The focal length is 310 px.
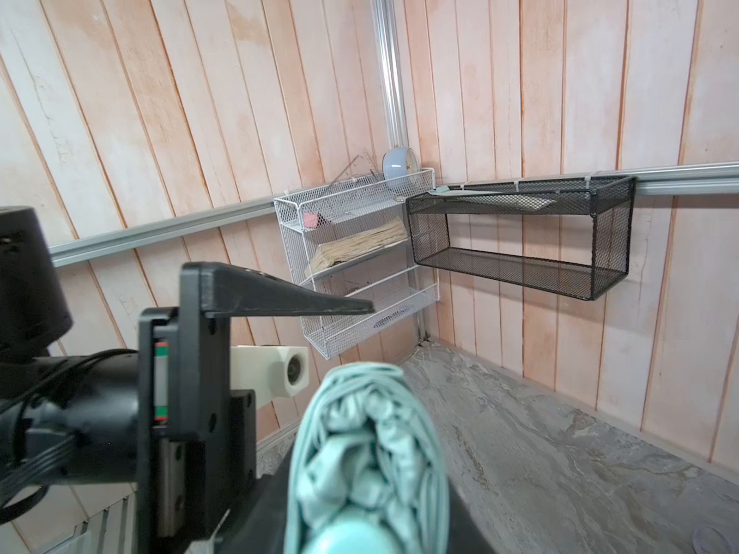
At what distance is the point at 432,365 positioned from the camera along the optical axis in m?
0.771

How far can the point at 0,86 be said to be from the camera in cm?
42.4

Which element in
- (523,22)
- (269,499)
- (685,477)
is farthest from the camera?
(523,22)

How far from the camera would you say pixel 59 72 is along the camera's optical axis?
45.5 cm

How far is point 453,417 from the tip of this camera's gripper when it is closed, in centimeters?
58.1

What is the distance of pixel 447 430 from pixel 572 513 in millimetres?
208

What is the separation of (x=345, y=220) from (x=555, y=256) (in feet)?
1.356

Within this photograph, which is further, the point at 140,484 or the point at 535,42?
the point at 535,42

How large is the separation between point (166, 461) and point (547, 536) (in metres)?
0.488

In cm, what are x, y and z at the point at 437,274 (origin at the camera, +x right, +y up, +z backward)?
(17.6, 0.7, -81.0)

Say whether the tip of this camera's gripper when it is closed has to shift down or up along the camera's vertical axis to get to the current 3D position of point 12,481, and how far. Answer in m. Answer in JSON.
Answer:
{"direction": "down", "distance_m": 0.028}

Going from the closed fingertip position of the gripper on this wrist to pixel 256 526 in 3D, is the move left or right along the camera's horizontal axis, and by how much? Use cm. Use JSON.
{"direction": "left", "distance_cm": 2.0}

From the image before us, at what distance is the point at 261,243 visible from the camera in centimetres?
65.6

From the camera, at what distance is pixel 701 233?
43.1cm

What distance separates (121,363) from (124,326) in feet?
1.669

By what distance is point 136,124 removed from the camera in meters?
0.517

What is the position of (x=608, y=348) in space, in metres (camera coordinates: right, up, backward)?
(0.428, -0.119, -0.568)

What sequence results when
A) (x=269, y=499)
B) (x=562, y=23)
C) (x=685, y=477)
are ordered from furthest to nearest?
1. (x=562, y=23)
2. (x=685, y=477)
3. (x=269, y=499)

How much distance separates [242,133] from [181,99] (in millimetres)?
111

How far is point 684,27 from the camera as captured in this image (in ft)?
1.278

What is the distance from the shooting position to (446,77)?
68.8 cm

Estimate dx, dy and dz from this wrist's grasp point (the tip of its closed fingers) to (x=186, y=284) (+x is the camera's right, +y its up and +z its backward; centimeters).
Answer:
(-7.0, 4.7, -2.4)

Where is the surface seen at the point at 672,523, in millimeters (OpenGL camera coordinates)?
(378, -286, -399)

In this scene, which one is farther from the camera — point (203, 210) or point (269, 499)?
point (203, 210)

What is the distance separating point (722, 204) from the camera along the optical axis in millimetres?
409

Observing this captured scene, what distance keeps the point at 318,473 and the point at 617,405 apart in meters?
0.711

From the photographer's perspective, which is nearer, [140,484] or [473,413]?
[140,484]
